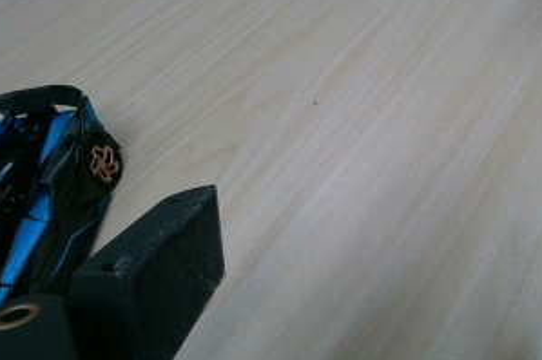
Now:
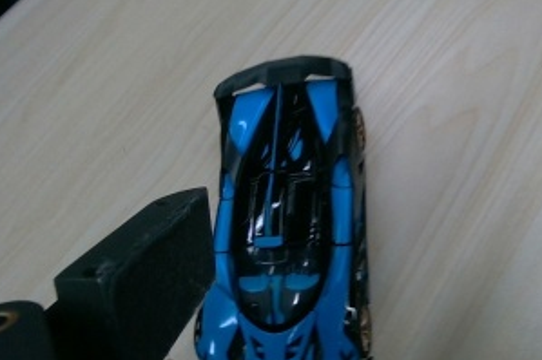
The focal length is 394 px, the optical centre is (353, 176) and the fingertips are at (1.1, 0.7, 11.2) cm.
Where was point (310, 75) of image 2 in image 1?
[55, 105]
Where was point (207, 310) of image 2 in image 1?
out of view
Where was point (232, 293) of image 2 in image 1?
out of view
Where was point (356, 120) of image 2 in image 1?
[94, 152]
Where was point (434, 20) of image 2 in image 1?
[227, 64]
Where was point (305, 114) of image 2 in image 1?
[33, 143]
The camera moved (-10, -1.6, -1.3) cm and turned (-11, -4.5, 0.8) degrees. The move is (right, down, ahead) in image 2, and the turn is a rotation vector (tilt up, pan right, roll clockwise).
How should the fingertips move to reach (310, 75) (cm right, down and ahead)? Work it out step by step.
Same point in image 1: (55, 105)
Lens distortion: small
Without the rotation = (55, 105) rotated by (11, 4.5, -0.8) degrees = (86, 34)
Shift in x = 86 − 310 = -224 px
Pixels from centre = 86 − 353 = -267 px
Depth = (focal length × move right − pixels from centre × move ahead) ÷ shift = (394 × (-10) − (-267) × (-1.3)) ÷ (-224) = (-3940 − 347.1) ÷ (-224) = -4287.1 ÷ (-224) = 19.1 cm
Right of the camera = (x − centre x) × depth ÷ focal length = (310 − 353) × 19.1 ÷ 394 = -2.1 cm
Down from the camera = (y − centre y) × depth ÷ focal length = (75 − 176) × 19.1 ÷ 394 = -4.9 cm
Offset = (right, down, depth) − fingertips = (-2.1, -4.9, 19.1) − (1.1, 0.7, 11.2) = (-3.2, -5.6, 7.9) cm
Is that point where the fingertips would close? no
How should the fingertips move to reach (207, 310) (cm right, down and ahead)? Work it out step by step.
Same point in image 1: out of view, so can't triangulate
Depth ≈ 15.2 cm
Right of the camera = (x − centre x) × depth ÷ focal length = (207 − 353) × 15.2 ÷ 394 = -5.6 cm
Down from the camera = (y − centre y) × depth ÷ focal length = (310 − 176) × 15.2 ÷ 394 = 5.2 cm
Offset = (right, down, depth) − fingertips = (-5.6, 5.2, 15.2) − (1.1, 0.7, 11.2) = (-6.7, 4.5, 4.0) cm
Is that point where the fingertips would close? no
